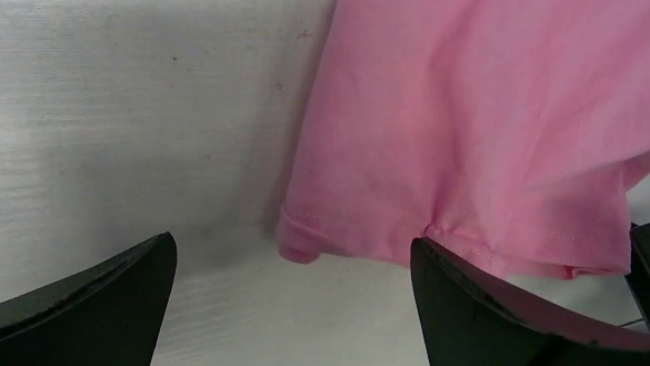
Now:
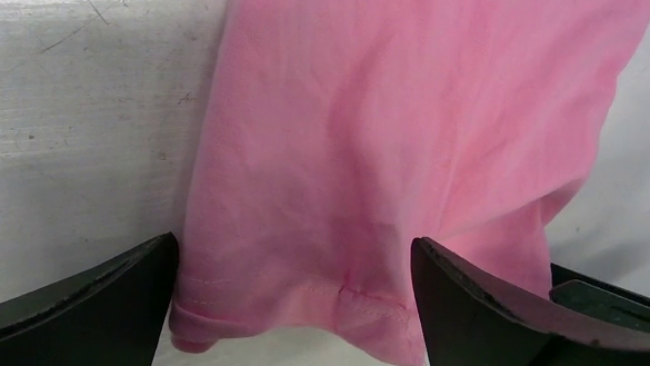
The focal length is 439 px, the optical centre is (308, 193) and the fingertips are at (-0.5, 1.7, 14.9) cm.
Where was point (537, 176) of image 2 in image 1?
[625, 137]
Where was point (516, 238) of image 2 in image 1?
[597, 199]
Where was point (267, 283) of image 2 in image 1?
[362, 212]
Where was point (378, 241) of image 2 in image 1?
[468, 183]
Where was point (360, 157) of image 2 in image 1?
[457, 100]
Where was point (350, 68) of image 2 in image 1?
[454, 13]
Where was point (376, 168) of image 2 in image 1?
[471, 113]
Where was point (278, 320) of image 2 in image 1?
[368, 249]
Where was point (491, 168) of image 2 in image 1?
[580, 124]
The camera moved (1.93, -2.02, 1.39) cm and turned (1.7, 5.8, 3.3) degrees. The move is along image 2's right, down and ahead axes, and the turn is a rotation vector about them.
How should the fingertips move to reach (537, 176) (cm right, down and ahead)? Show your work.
In image 1: (625, 137)
Lens distortion: small
Corrected for the turn = (625, 137) rotated by (-1.7, -5.8, -3.3) degrees = (558, 138)
Disparity in y = 138 - 176 = -38 px
Pixels from centre = 138 - 193 = -55 px
Depth = (focal length * move down - pixels from centre * move ahead) / disparity = (439 * (-2.02) - (-55) * 1.39) / (-38) = (-886.78 - (-76.45)) / (-38) = -810.33 / (-38) = 21.3 cm
Right of the camera = (x - centre x) * depth / focal length = (537 - 308) * 21.3 / 439 = 11.1 cm
Down from the camera = (y - centre y) * depth / focal length = (176 - 193) * 21.3 / 439 = -0.8 cm
Offset = (right, down, depth) - fingertips = (11.1, -0.8, 21.3) - (-0.5, 1.7, 14.9) = (11.6, -2.5, 6.4) cm
Between the fingers? no
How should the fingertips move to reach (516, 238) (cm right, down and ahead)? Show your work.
In image 1: (597, 199)
Lens distortion: small
Corrected for the turn = (597, 199) rotated by (-1.7, -5.8, -3.3) degrees = (537, 197)
Disparity in y = 197 - 238 = -41 px
Pixels from centre = 197 - 193 = 4 px
Depth = (focal length * move down - pixels from centre * move ahead) / disparity = (439 * (-2.02) - 4 * 1.39) / (-41) = (-886.78 - 5.56) / (-41) = -892.34 / (-41) = 21.8 cm
Right of the camera = (x - centre x) * depth / focal length = (516 - 308) * 21.8 / 439 = 10.3 cm
Down from the camera = (y - centre y) * depth / focal length = (238 - 193) * 21.8 / 439 = 2.2 cm
Offset = (right, down, depth) - fingertips = (10.3, 2.2, 21.8) - (-0.5, 1.7, 14.9) = (10.8, 0.5, 6.9) cm
Between the fingers? no
